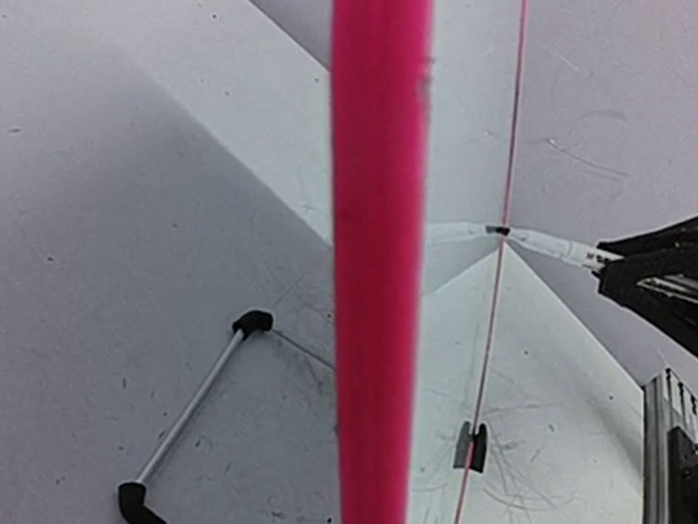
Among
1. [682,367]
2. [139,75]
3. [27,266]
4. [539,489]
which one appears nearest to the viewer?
[27,266]

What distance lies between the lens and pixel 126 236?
34.5 cm

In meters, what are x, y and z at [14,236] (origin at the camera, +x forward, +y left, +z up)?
(0.293, 0.169, 0.015)

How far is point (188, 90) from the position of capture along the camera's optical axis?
19.35 inches

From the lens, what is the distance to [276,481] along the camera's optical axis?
29.6cm

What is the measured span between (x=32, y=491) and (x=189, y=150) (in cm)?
27.5

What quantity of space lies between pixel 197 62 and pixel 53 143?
20.8cm

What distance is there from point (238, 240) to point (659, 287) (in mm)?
254

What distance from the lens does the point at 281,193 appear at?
473 millimetres

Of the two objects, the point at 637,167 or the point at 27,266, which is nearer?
the point at 27,266

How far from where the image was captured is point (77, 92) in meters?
0.401

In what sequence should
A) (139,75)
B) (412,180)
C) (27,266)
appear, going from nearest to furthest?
(412,180), (27,266), (139,75)

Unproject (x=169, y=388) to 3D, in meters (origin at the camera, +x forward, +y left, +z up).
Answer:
(0.295, 0.087, -0.060)

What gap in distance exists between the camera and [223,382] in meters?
0.320

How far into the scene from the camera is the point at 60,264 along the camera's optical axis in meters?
0.302

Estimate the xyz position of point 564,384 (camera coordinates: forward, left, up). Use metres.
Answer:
(0.558, -0.199, -0.112)

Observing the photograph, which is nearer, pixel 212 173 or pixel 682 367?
pixel 212 173

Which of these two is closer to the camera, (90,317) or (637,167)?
(90,317)

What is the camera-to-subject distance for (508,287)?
2.031ft

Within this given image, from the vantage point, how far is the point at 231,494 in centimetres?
27.6

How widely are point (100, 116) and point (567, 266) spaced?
0.515 m

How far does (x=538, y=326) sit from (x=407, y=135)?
1.947 ft

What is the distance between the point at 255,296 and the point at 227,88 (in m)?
0.232
